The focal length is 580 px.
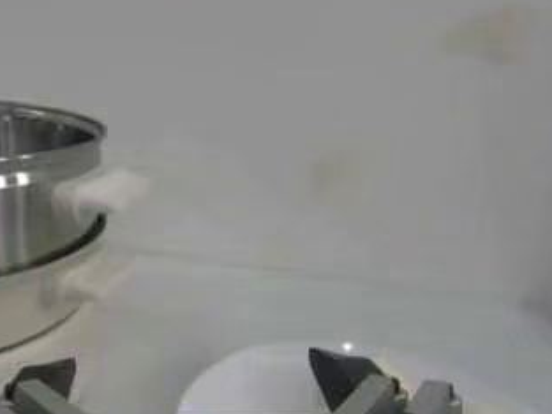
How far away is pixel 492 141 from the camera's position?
70.7 cm

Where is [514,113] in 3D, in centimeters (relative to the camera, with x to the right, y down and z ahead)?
(25.5, -10.1, 69.6)

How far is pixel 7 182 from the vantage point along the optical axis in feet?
0.948

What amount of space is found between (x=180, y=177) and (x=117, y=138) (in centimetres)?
9.1

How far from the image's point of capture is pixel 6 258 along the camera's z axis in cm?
29.8

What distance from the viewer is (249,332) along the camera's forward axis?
0.598m

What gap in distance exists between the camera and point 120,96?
2.204 feet

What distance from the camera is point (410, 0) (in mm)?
650

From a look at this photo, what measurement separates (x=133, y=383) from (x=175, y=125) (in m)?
0.329

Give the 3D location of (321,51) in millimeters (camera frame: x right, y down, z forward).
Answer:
(47, -170, 664)

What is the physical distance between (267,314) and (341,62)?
11.37 inches

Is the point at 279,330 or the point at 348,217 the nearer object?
the point at 279,330

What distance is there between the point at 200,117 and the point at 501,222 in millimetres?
378

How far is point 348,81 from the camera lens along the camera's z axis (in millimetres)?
677

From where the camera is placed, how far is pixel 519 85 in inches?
27.00

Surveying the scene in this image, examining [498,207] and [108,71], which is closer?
[108,71]

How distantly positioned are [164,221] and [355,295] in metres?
0.252

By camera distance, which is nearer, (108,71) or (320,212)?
(108,71)

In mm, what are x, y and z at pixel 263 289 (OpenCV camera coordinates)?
(-17, 100, 704)

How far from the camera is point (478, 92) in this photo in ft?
2.252

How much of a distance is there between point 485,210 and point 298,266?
0.745 ft
